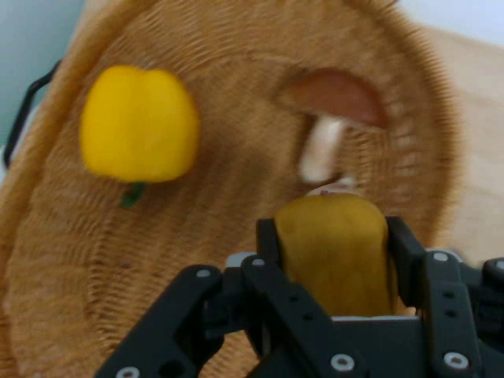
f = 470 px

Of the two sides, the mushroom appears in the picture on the right.
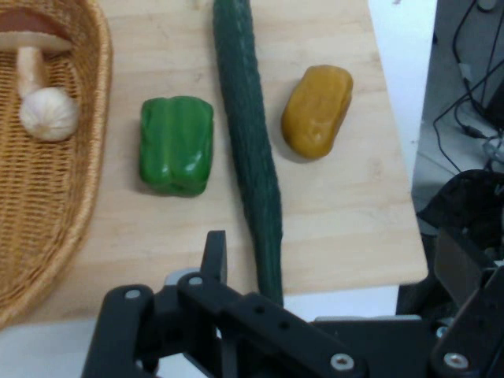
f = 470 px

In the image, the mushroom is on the left.
